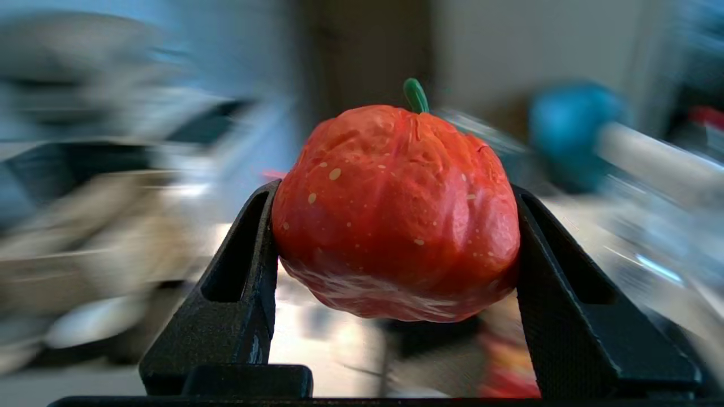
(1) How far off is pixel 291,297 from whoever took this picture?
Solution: That's 68.0 centimeters.
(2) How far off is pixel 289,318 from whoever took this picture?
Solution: That's 64.2 centimeters.
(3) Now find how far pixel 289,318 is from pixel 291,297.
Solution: Around 4.8 centimeters, point to point.
